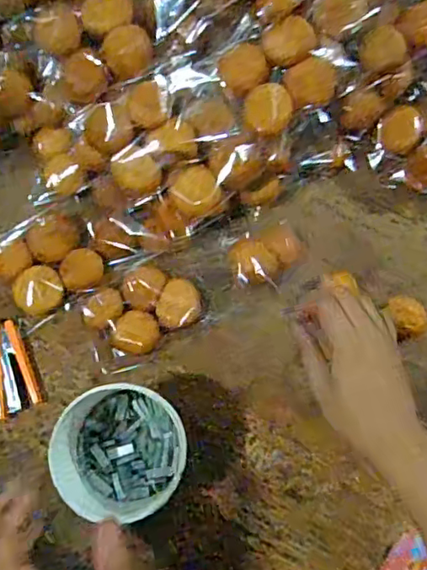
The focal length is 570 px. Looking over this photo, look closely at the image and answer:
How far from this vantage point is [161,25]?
0.552 meters

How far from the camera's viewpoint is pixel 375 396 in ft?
2.064

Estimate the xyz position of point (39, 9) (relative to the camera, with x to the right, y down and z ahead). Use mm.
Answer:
(-179, -282, 573)

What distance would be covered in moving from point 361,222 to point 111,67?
32.2 cm

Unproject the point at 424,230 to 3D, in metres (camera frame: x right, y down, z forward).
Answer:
(0.243, -0.062, 0.647)

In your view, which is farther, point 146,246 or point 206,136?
point 146,246

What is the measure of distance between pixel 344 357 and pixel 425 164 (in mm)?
236

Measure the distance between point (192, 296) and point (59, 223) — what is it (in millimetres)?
167

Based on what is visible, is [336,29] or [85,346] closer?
[336,29]

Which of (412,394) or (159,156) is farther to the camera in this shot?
(412,394)

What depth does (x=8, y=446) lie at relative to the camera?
58.1cm

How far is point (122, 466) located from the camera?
0.563 metres

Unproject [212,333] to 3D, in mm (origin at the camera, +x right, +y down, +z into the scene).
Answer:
(-1, 52, 613)

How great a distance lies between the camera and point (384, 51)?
0.584 metres

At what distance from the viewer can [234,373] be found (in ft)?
2.003

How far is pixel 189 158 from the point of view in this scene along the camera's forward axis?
1.832 ft

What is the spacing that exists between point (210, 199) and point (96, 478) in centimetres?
29.4

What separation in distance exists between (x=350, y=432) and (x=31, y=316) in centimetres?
36.2

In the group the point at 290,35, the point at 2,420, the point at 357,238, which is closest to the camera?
the point at 290,35

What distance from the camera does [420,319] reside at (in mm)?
628

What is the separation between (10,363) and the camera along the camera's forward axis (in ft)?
1.948

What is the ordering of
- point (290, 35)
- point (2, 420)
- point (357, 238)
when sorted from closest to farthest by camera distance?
point (290, 35) → point (2, 420) → point (357, 238)

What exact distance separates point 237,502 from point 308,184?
0.349 m
